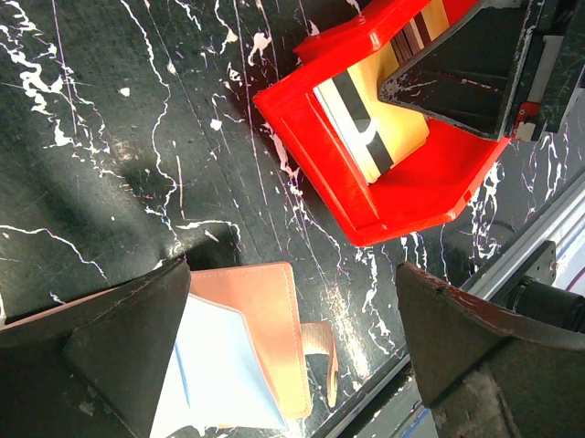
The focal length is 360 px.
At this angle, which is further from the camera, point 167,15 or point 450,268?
point 450,268

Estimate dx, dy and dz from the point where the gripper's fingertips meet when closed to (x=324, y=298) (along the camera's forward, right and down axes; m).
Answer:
(0.125, 0.025, 0.040)

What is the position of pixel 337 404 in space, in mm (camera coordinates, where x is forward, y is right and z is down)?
(308, 38, 159)

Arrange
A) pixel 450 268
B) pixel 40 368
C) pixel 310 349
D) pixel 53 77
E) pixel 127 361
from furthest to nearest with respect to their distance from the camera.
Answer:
pixel 450 268
pixel 310 349
pixel 53 77
pixel 127 361
pixel 40 368

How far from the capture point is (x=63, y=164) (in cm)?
16.6

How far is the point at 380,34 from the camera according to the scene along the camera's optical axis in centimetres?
15.4

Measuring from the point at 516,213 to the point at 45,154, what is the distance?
1.521 feet

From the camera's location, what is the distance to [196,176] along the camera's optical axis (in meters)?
0.201

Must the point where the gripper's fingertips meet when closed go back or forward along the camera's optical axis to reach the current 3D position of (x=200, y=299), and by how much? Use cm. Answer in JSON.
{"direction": "forward", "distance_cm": 2.0}

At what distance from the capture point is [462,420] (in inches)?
3.50

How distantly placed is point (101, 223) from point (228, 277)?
7.0cm

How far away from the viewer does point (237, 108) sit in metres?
0.207

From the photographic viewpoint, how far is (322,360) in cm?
28.6

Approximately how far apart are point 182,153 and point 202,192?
2.5 centimetres

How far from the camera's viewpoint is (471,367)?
0.279 feet

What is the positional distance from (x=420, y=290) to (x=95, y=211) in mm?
156

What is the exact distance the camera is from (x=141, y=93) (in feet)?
0.585

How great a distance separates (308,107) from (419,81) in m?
0.071

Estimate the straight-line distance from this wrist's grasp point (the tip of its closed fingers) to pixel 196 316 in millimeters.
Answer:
63

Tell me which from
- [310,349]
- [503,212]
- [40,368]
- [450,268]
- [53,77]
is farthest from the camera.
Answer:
[503,212]

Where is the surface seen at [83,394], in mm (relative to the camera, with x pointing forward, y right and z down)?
(76, -45, 37)

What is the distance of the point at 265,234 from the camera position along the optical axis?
234 millimetres

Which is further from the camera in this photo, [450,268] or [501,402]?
[450,268]

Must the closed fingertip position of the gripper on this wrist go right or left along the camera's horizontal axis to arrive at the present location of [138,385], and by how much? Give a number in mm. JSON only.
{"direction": "left", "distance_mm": 43}

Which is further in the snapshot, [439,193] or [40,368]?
[439,193]

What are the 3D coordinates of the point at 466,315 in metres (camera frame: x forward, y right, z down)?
(0.088, 0.043, 0.023)
